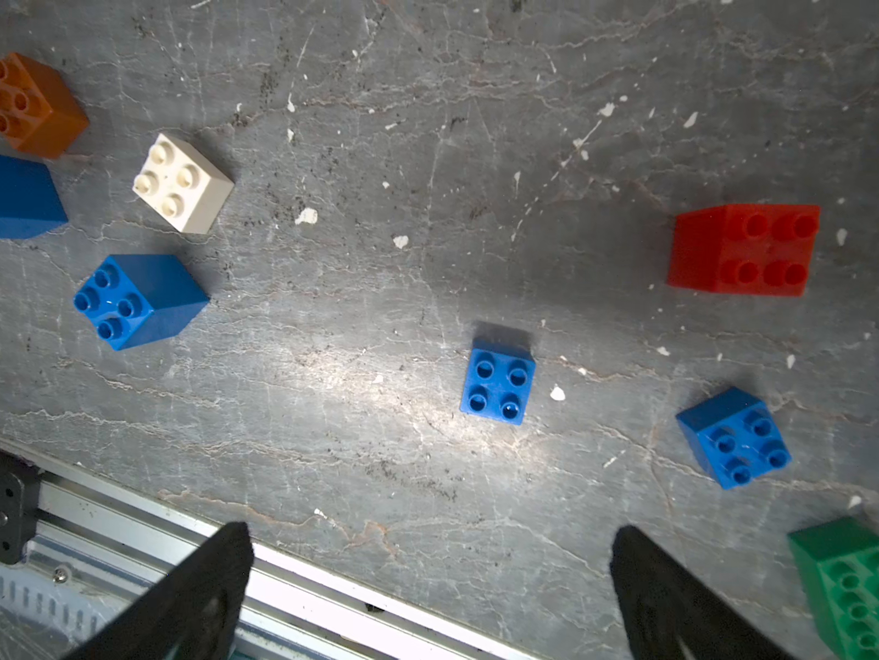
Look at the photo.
Operator: does the tool need to go right to center on the blue lego brick at (142, 296)
Robot: no
Operator: Please identify which of the orange brick at (24, 97) and the white square brick at (182, 186) is closest to the gripper fingertips.
Robot: the white square brick
Operator: need the TCP aimed at the blue lego brick at (142, 296), camera frame up or down?
Robot: up
